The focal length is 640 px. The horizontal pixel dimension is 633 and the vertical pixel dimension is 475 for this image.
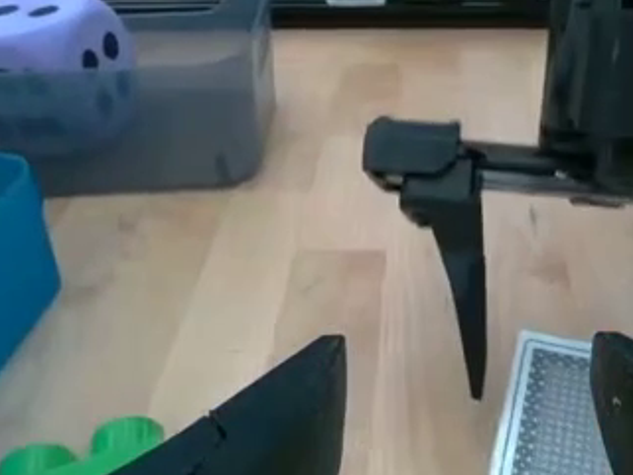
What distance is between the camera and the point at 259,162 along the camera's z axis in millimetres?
396

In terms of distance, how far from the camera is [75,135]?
0.368 meters

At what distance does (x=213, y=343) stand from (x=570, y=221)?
0.643ft

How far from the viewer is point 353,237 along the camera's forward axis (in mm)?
344

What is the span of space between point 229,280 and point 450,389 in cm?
12.6

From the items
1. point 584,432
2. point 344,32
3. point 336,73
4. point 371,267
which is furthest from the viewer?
point 344,32

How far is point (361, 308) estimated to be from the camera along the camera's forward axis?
0.998 feet

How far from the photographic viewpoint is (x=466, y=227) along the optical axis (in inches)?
8.46

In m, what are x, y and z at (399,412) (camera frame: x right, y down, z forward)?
(0.034, 0.072, 0.258)

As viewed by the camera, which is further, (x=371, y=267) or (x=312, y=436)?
(x=371, y=267)

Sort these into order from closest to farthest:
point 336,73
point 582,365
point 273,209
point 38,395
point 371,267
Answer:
point 582,365 < point 38,395 < point 371,267 < point 273,209 < point 336,73

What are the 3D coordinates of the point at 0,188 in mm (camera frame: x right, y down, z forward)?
(-146, -23, 321)

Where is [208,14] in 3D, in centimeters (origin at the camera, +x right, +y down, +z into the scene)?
(-7.2, -15.2, 45.0)

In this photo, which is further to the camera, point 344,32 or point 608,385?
point 344,32

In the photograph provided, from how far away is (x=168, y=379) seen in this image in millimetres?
286

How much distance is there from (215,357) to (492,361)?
122mm

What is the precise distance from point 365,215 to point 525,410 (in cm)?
15.7

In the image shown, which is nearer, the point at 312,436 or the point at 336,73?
the point at 312,436

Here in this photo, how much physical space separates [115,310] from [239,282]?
0.060m

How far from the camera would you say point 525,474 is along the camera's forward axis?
212mm

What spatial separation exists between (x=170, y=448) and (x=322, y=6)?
0.522m

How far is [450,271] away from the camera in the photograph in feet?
0.735

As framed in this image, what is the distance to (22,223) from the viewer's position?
298 mm
